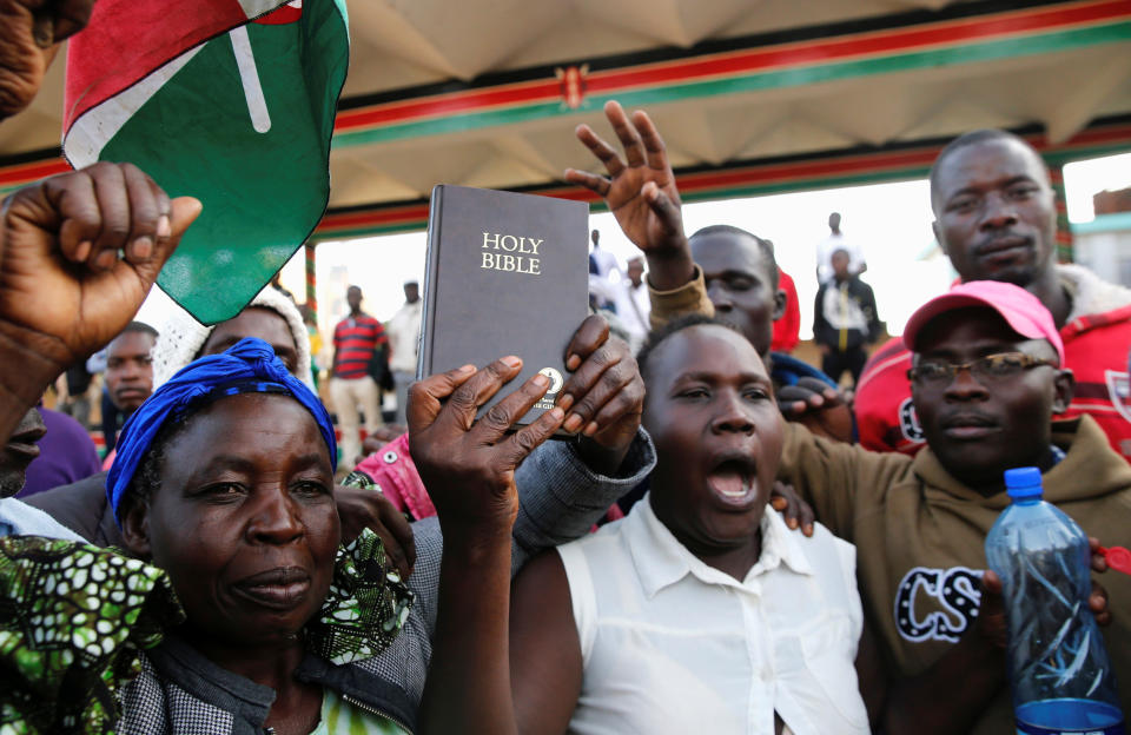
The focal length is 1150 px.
Input: Which of the eyeglasses and the blue head wrap is at the greater distance from the camera?
A) the blue head wrap
B) the eyeglasses
Output: B)
Input: Measure the width of the black holy bible seen at (504,283) from the image.
A) 2.6 inches
B) 11.6 inches
C) 24.4 inches
D) 5.5 inches
Output: D)
Input: Find the true width of the blue head wrap.
A) 13.6 inches
B) 29.4 inches
C) 6.3 inches
D) 63.4 inches
Output: C)
Input: Distance between the red baseball cap seen at (996,300) and the blue head wrap seen at (203,389) please
A) 34.5 inches
B) 69.5 inches
Output: A)
Input: Can u tell how long the black holy bible seen at (504,283) is
A) 4.1 inches
B) 7.8 inches
Output: B)
Input: Say the depth of the red baseball cap seen at (996,300).
A) 28.2 inches
B) 15.3 inches
C) 51.9 inches
Output: C)
